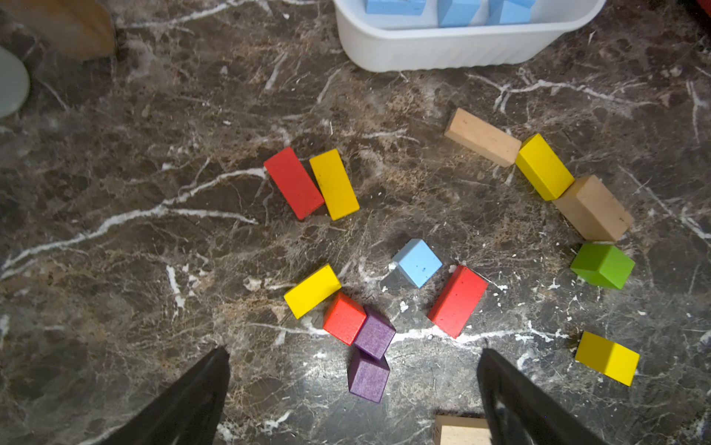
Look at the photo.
Would nudging the light blue building block @ [418, 261] leftward in the camera's view give it more room from the red block @ [297, 187]?
no

Using top-left origin pixel coordinates, which of the light blue building block @ [418, 261] or the red block @ [297, 187] has the minimum vertical coordinate?
the red block

To bring the light blue building block @ [418, 261] toward the red block @ [297, 187], should the gripper drag it rightward in the image?
no

